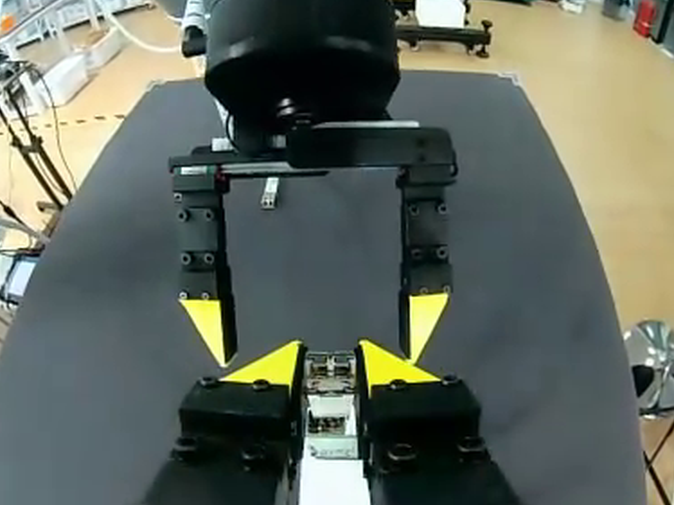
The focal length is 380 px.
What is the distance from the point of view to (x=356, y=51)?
0.333 feet

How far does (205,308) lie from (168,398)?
0.607 feet

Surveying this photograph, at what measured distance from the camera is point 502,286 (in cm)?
34.1

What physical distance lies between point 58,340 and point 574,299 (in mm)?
541

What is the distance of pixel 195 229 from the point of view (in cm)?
17.4

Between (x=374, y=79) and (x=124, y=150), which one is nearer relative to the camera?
(x=374, y=79)

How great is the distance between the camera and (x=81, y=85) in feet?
7.71

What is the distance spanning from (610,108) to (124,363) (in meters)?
2.51

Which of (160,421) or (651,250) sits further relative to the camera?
(651,250)

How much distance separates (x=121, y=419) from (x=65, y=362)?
0.326 ft

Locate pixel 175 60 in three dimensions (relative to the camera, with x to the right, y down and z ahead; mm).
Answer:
(-1207, -1380, 2347)

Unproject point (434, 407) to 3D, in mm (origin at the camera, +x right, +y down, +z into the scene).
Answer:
(22, 36, 80)

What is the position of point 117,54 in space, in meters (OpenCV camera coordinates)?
(-1.971, -1.686, 2.614)

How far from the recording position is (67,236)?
41.4 centimetres

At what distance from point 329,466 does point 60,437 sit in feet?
0.87

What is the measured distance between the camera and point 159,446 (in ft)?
0.89

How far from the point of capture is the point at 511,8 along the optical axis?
2.63 m

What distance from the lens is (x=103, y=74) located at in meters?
2.42

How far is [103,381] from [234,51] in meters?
0.34

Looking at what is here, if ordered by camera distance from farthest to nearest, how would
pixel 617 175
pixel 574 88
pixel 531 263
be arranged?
pixel 574 88, pixel 617 175, pixel 531 263

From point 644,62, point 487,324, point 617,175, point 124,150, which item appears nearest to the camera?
point 487,324

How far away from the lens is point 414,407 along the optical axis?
0.263ft
